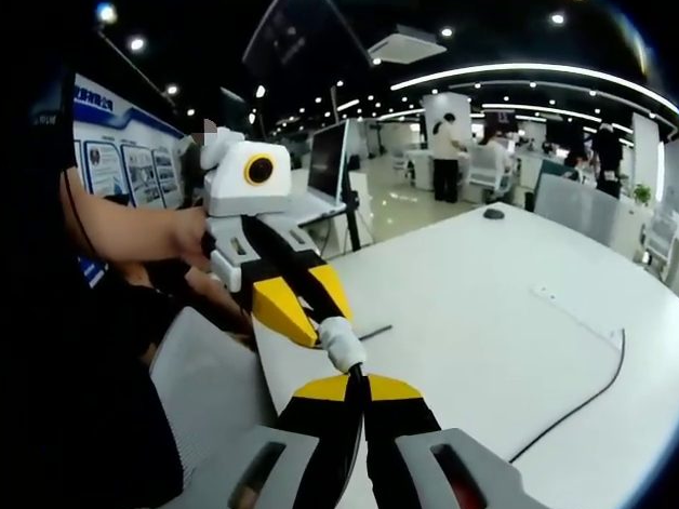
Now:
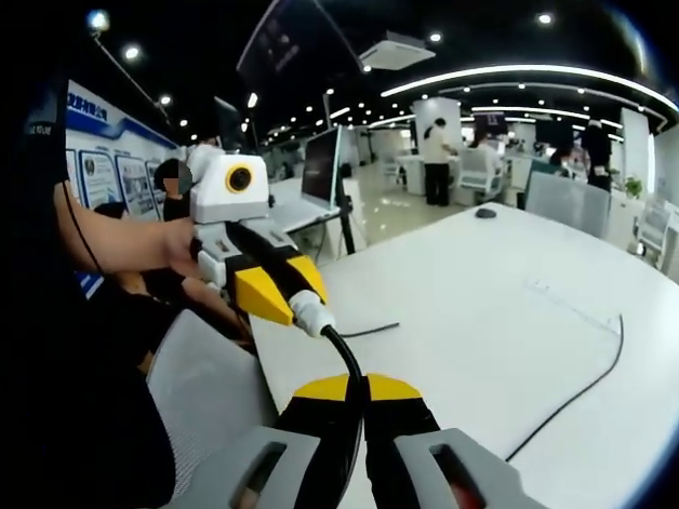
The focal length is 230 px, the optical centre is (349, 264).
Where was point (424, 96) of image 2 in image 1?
[434, 91]
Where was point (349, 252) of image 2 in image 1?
[355, 248]
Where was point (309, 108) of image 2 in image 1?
[318, 99]
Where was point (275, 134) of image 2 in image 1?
[283, 124]
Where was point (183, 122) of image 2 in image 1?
[190, 112]
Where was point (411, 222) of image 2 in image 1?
[418, 217]
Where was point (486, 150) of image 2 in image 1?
[495, 148]
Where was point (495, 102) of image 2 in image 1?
[506, 99]
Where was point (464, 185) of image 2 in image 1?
[473, 182]
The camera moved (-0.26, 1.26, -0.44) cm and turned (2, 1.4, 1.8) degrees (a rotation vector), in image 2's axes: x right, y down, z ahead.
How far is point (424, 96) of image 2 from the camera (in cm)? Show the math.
Same point in image 1: (434, 91)
Lens distortion: too large to triangulate
Estimated depth ≈ 447.8 cm
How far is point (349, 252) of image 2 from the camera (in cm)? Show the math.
Same point in image 1: (355, 248)
Lens distortion: small
Corrected for the turn = (355, 248) rotated by (-2, -1.4, -1.8) degrees = (349, 256)
Disparity in y = 256 − 252 = 4 px, too small to triangulate
Estimated depth ≈ 86.8 cm
